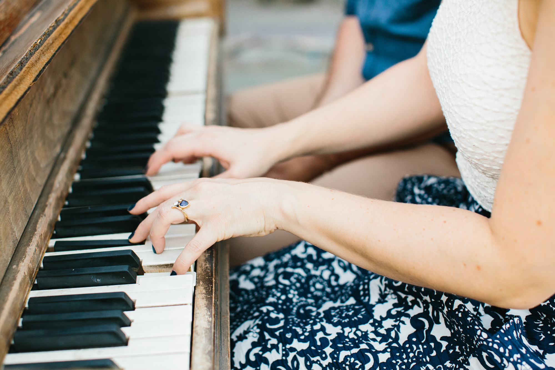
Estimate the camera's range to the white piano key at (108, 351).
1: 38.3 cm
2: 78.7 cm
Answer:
1
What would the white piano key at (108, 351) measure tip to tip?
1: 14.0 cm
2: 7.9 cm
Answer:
1
